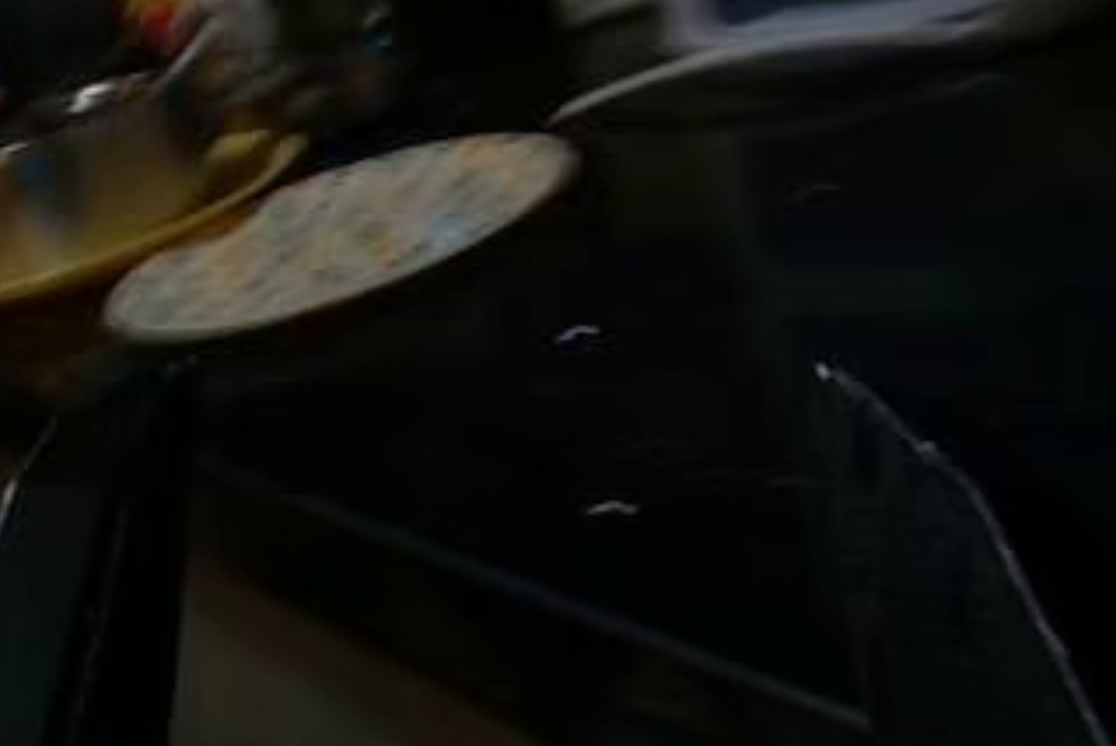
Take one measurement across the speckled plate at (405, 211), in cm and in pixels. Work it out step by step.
Actual span ≈ 18.6 cm
Edges: (107, 328), (570, 147)
Span in pixels = sqrt((570 - 107)^2 + (328 - 147)^2) = 497 px
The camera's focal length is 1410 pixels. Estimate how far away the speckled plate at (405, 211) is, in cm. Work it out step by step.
Distance = focal length * actual span / span in pixels = 1410 * 18.6 / 497 = 52.8 cm
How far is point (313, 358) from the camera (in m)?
0.425
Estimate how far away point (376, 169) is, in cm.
57.7
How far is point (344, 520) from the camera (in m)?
0.327
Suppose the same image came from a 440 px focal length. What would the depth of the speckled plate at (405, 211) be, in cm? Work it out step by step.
Distance = focal length * actual span / span in pixels = 440 * 18.6 / 497 = 16.5 cm
